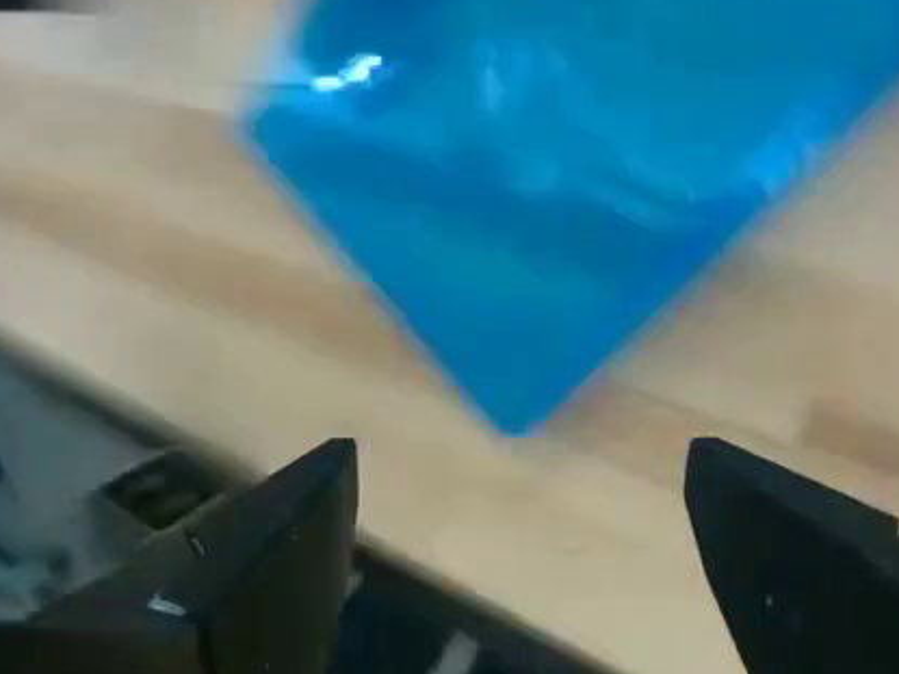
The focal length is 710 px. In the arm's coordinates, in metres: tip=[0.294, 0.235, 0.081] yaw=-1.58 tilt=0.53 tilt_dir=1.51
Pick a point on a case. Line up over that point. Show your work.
Case: pixel (607, 167)
Where the gripper would land: (695, 330)
Error right in the picture ≈ -0.026 m
Error up in the picture ≈ 0.042 m
Picture right, in the arm's axes = (cos(yaw), sin(yaw)) = (cos(-1.58), sin(-1.58)) = (-0.009, -1.000)
Picture up, in the arm's axes = (-sin(yaw), cos(yaw)) = (1.000, -0.009)
Move = error right × picture right + error up × picture up = -0.026 × (-0.009, -1.000) + 0.042 × (1.000, -0.009) = (0.042, 0.026) m
Goal = tip + move = (0.294, 0.235) + (0.042, 0.026) = (0.336, 0.261) m
Length of the move = √(0.042² + 0.026²) = 0.049 m
Lined up already (within 0.02 m)? 0.049 ≥ 0.02, so no
